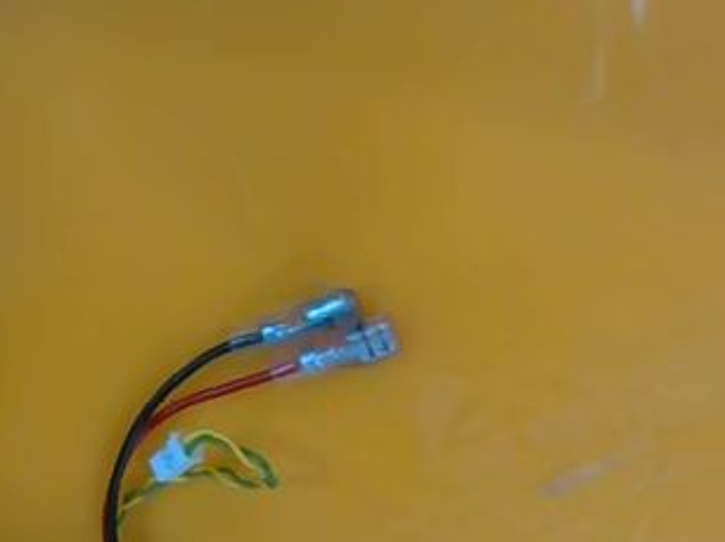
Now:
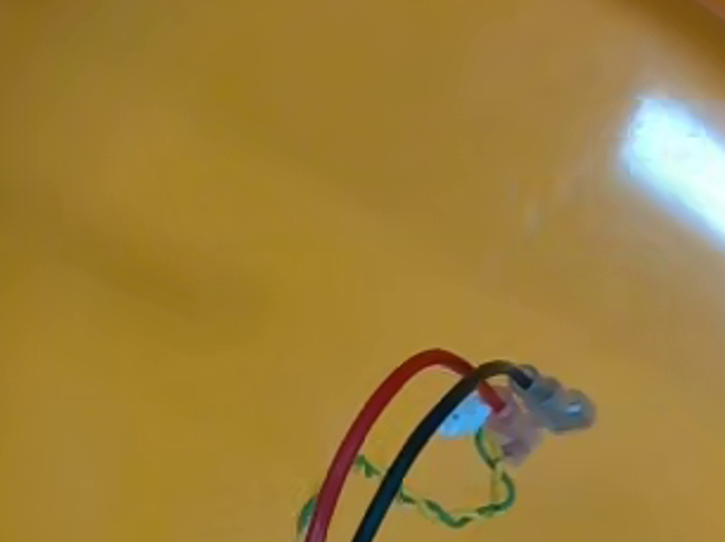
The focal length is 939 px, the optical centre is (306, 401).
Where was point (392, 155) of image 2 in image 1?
out of view
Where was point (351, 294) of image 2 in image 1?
[400, 211]
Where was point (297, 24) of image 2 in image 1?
out of view
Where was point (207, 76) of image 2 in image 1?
out of view
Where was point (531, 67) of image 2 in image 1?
out of view
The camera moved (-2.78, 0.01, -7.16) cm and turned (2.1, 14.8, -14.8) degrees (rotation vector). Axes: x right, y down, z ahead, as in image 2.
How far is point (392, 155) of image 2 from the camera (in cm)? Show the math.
Same point in image 1: out of view, so can't triangulate
Depth by eye ~ 21.4 cm
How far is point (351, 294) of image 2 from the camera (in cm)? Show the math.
Same point in image 1: (400, 211)
Lens distortion: small
Corrected for the turn = (400, 211) rotated by (-2.1, -14.8, 14.8) degrees = (200, 245)
Parallax in x = 200 - 351 = -151 px
Pixels from centre = 200 - 306 = -106 px
Depth = (focal length * move right - pixels from centre * move ahead) / parallax = (939 * (-2.78) - (-106) * (-7.16)) / (-151) = (-2610.42 - 758.96) / (-151) = -3369.38 / (-151) = 22.3 cm
